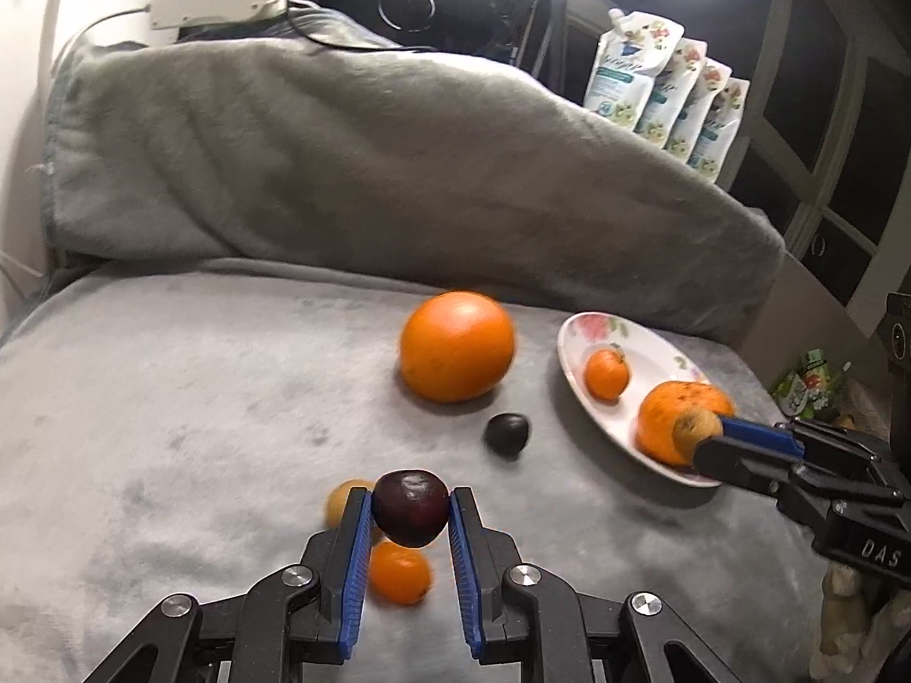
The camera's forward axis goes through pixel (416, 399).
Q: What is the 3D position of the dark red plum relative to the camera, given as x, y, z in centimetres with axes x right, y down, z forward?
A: (0.0, 3.2, 11.0)
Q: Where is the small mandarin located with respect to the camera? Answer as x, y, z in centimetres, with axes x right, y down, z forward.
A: (-0.5, 7.1, 15.0)
